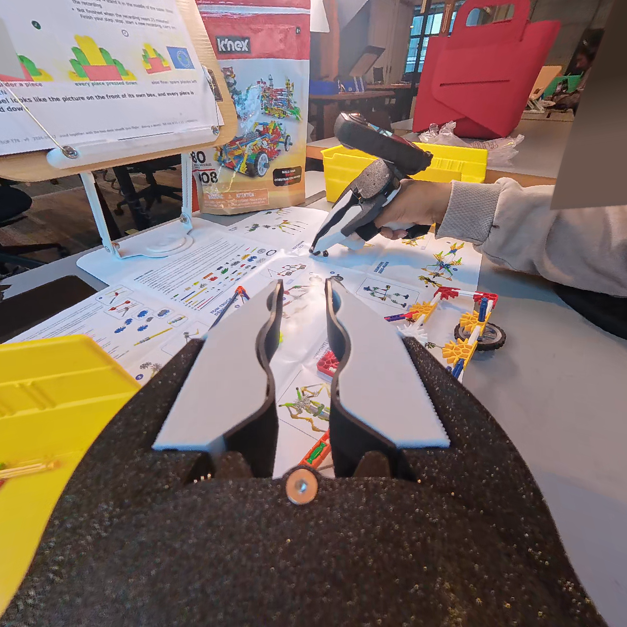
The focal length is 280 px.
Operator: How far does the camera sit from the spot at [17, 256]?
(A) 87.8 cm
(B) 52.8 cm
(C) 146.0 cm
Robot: (C)
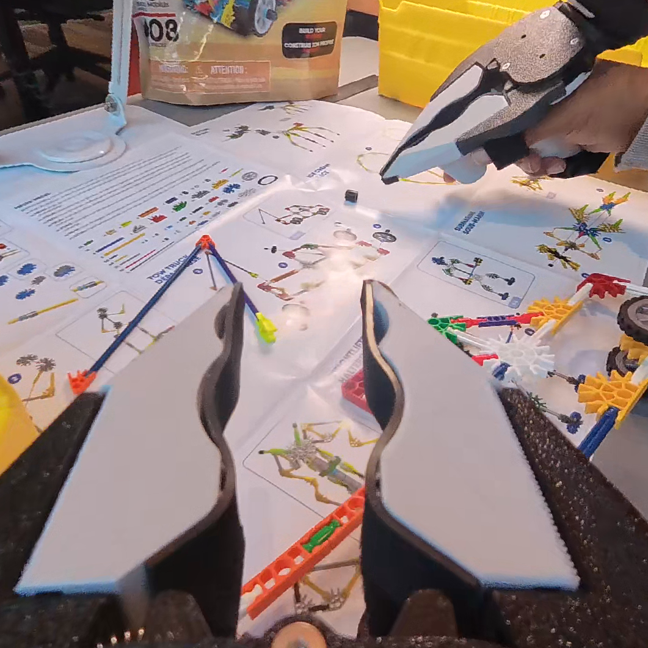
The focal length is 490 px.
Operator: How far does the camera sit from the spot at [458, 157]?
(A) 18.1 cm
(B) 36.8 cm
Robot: (B)
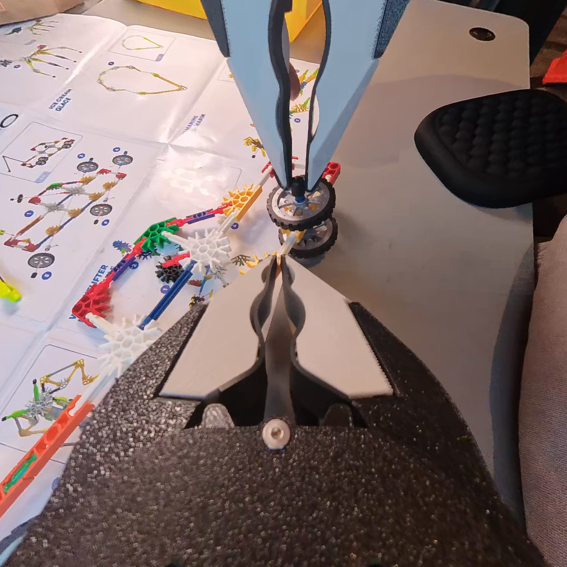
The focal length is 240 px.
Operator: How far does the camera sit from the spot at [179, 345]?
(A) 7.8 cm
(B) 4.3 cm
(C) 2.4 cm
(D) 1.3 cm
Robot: (A)
